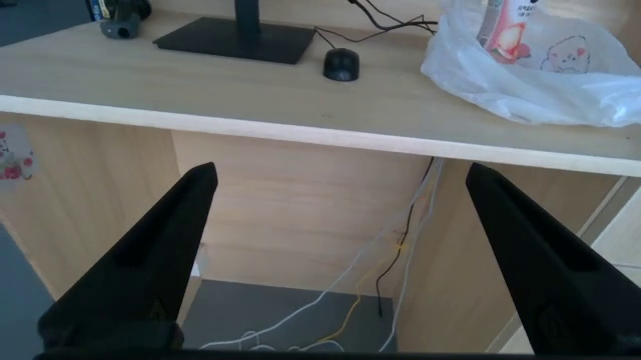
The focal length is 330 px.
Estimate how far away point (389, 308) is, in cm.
117.3
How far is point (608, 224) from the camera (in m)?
0.38
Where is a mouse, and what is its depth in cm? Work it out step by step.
Position in the image: (341, 65)
Edges: (324, 65), (359, 65)
Apparent size = 359 - 324 = 35 px
Physical size ≈ 4.7 cm
Distance = focal length × physical size / apparent size = 330 × 4.7 / 35 = 44.3 cm
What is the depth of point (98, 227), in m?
0.65
